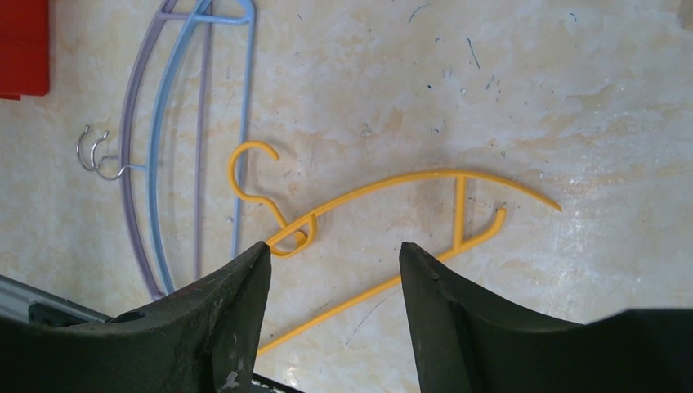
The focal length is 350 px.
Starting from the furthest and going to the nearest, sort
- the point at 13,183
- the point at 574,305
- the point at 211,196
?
the point at 13,183, the point at 211,196, the point at 574,305

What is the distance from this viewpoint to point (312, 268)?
33.8 centimetres

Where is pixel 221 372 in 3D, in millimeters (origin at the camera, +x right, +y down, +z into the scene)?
(-31, 43, 87)

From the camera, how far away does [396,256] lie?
30.6 centimetres

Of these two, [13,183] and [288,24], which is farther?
[13,183]

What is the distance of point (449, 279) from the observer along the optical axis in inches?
3.95

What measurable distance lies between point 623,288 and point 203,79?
0.40 metres

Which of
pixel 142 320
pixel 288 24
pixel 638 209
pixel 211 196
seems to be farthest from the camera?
pixel 211 196

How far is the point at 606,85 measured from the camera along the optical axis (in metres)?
0.23

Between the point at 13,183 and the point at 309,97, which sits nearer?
the point at 309,97

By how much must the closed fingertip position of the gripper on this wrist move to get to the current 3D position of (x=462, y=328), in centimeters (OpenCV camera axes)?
(2.9, 0.7, -7.4)

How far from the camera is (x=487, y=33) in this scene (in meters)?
0.26

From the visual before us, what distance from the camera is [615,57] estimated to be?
232 mm

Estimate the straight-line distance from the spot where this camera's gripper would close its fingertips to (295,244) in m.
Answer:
0.20

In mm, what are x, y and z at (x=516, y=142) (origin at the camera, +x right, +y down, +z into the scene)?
(126, -42, 260)

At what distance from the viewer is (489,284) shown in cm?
28.0

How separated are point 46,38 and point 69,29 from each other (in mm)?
38

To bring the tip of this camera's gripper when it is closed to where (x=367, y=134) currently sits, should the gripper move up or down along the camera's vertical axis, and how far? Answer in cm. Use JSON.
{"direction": "up", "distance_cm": 7.5}

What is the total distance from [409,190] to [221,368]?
0.752 feet

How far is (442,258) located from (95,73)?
44.4cm

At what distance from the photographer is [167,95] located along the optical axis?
0.38m

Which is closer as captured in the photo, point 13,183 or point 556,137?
point 556,137

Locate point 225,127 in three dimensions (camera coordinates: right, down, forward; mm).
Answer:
(-122, -72, 354)

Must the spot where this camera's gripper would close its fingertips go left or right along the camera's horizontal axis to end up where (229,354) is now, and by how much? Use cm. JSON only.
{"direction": "left", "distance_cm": 2.7}

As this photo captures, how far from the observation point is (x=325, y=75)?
1.012 feet

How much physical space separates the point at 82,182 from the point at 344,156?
0.36m

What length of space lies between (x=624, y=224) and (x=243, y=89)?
0.33 m
